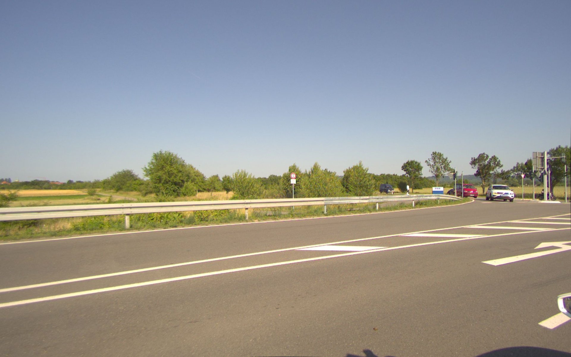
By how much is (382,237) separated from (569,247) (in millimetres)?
4210

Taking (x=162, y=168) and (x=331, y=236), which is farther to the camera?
(x=162, y=168)

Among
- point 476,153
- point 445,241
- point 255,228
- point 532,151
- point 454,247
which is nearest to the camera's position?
point 454,247

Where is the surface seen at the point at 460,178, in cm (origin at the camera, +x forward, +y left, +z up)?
(3566, -2103, 32)

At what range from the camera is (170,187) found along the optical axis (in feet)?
194

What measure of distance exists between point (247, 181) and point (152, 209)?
103ft

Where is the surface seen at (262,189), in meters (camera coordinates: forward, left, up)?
(40.31, 3.49, -1.23)

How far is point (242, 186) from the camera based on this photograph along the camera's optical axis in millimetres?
41150

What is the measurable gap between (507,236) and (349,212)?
627cm

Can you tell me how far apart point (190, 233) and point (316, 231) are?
3.46m

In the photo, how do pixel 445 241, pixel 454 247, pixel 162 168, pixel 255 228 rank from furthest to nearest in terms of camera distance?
pixel 162 168
pixel 255 228
pixel 445 241
pixel 454 247

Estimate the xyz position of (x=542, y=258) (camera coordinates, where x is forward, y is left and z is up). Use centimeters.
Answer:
(573, -498, -147)

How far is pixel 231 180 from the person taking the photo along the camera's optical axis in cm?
4746

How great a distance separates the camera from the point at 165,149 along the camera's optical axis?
200 ft

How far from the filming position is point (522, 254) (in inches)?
240

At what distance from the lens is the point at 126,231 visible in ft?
26.4

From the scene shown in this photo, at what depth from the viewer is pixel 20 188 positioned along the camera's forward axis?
19.8 m

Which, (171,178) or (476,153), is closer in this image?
(171,178)

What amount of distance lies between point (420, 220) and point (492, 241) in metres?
3.78

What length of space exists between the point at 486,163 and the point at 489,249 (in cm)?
7521

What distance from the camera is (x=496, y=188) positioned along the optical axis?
29.1 meters

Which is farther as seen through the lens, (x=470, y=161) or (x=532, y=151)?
(x=470, y=161)

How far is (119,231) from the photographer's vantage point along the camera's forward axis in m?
8.00
